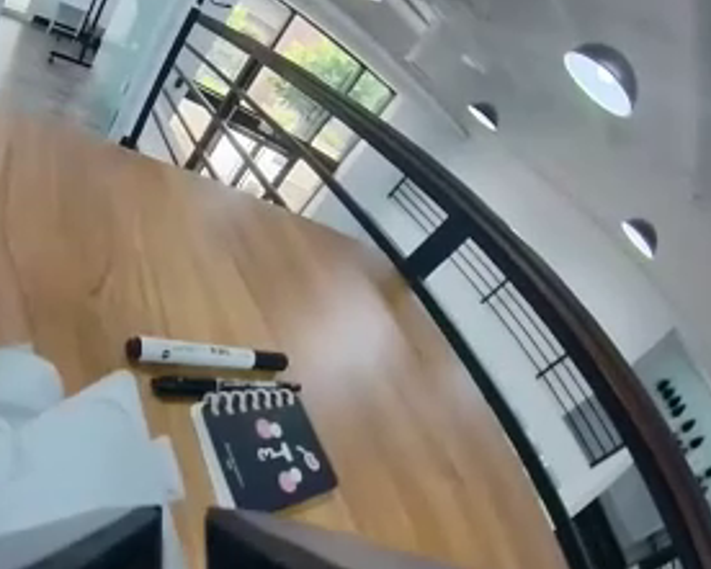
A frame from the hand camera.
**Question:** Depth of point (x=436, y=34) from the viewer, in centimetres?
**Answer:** About 472.3cm

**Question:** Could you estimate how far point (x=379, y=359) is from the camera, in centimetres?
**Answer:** About 48.6cm

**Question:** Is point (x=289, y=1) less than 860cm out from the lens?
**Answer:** Yes

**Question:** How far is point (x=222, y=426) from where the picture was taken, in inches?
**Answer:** About 8.9in

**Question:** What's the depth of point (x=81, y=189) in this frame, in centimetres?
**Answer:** About 30.3cm

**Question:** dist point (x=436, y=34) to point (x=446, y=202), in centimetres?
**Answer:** About 480.4cm

